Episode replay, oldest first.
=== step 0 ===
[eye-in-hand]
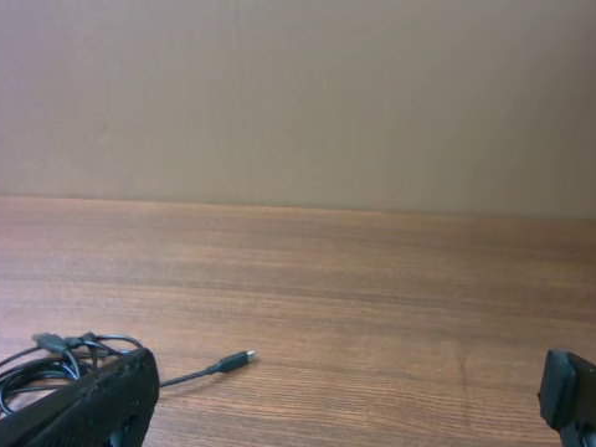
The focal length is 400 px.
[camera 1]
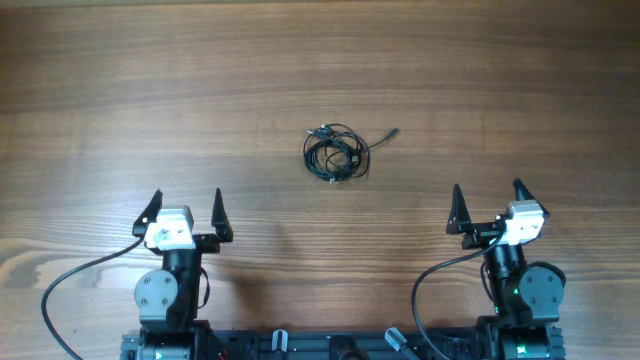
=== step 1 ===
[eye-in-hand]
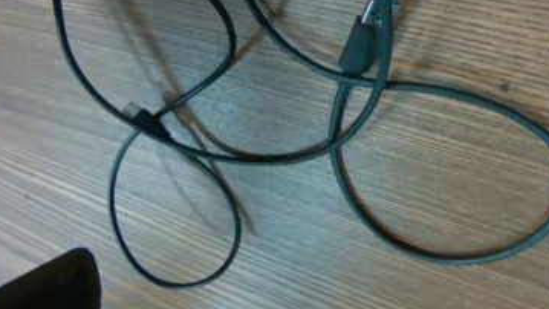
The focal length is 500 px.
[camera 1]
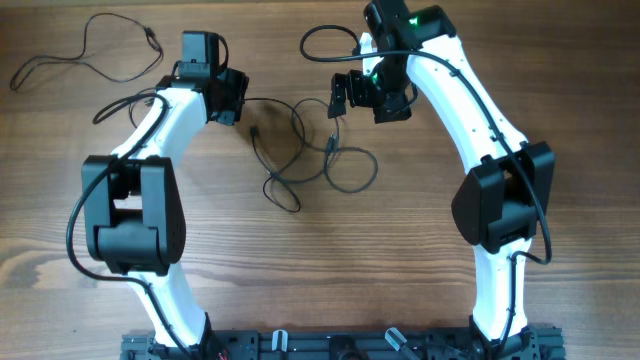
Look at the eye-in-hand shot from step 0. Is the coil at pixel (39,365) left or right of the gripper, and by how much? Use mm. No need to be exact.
257 to the left
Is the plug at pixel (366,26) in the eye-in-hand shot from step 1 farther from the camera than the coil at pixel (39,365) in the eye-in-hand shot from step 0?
nope
